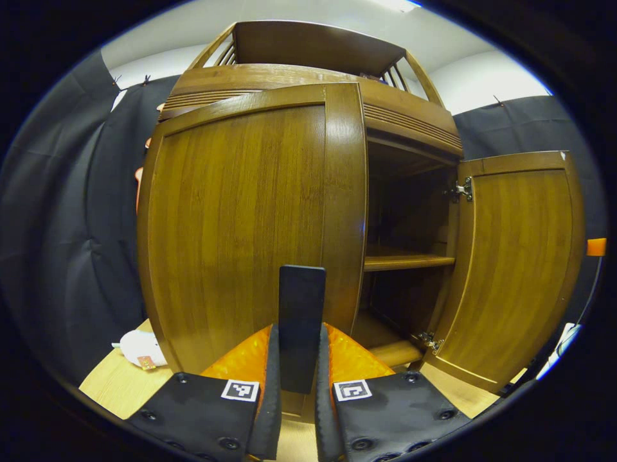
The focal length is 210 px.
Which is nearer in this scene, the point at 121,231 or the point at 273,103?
the point at 273,103

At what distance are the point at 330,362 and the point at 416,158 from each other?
39.7cm

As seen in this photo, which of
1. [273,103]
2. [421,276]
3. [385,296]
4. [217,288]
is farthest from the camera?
[385,296]

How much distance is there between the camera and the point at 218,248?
0.20m

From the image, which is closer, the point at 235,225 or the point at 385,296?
the point at 235,225

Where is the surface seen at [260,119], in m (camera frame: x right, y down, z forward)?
(-0.047, -0.129, 0.176)

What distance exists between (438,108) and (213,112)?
451mm

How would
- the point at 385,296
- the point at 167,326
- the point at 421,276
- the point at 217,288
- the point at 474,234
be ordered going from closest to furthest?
the point at 217,288, the point at 167,326, the point at 474,234, the point at 421,276, the point at 385,296

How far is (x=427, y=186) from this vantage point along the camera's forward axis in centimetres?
42.9

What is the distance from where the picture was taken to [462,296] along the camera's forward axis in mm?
298

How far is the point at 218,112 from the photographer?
18.2 cm

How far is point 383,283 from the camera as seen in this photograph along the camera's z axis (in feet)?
2.05

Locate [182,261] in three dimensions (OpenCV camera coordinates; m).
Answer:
(-0.148, 0.041, 0.207)

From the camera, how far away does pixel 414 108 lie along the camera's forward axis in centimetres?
29.7

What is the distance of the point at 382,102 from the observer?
282mm

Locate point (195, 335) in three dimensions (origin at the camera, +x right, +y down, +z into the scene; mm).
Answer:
(-149, 159, 210)

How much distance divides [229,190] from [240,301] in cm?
12.9

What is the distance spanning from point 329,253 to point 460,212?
1.071ft

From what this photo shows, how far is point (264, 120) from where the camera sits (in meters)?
0.17

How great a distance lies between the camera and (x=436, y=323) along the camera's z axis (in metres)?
0.36

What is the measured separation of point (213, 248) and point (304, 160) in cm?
13.5

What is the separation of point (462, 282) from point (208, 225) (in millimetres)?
432

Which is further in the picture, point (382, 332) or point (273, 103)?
point (382, 332)
